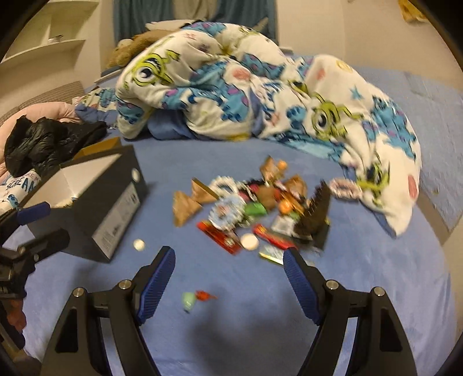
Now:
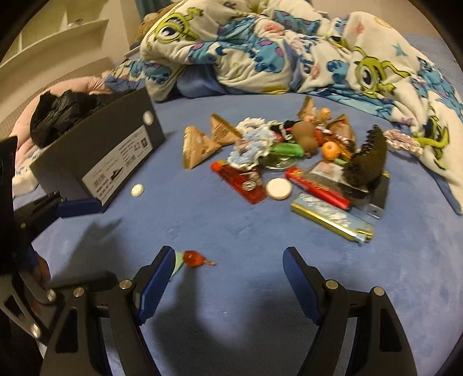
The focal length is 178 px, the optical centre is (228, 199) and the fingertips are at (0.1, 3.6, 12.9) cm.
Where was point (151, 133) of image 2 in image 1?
[138, 189]
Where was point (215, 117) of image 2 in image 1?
[195, 181]
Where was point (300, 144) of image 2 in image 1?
[263, 204]
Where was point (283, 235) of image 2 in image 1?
[257, 274]
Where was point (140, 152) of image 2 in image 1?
[131, 207]
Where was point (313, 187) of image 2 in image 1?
[273, 239]
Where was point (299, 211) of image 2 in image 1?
[265, 257]
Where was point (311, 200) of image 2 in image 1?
[272, 249]
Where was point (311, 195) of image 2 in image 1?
[272, 245]
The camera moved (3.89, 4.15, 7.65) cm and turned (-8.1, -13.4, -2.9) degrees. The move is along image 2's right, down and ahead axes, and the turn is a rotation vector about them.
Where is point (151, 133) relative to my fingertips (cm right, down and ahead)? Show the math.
In image 1: (138, 189)
Lens distortion: noticeable, but triangulation still works here
Corrected for the turn = (138, 189) rotated by (8.1, 13.4, 2.9) degrees = (186, 162)
Disparity in x = 186 - 151 = 35 px
Pixels from centre = 186 - 228 = -42 px
Depth = (focal length * move right - pixels from centre * move ahead) / disparity = (178 * 3.89 - (-42) * 7.65) / 35 = (692.42 - (-321.3)) / 35 = 1013.72 / 35 = 29.0 cm
Right of the camera ~ -14.1 cm
Down from the camera ~ -12.2 cm
From the fingertips = (right, down, depth) - fingertips = (-14.1, -12.2, 29.0) - (0.1, 3.6, 12.9) = (-14.2, -15.8, 16.1) cm
Between the fingers? no
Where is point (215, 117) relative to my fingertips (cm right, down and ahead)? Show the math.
In image 1: (195, 181)
Lens distortion: too large to triangulate
Estimated depth ~ 24.3 cm
Right of the camera ~ -1.9 cm
Down from the camera ~ -12.1 cm
From the fingertips = (right, down, depth) - fingertips = (-1.9, -12.1, 24.3) - (0.1, 3.6, 12.9) = (-2.0, -15.7, 11.4) cm
Between the fingers? no
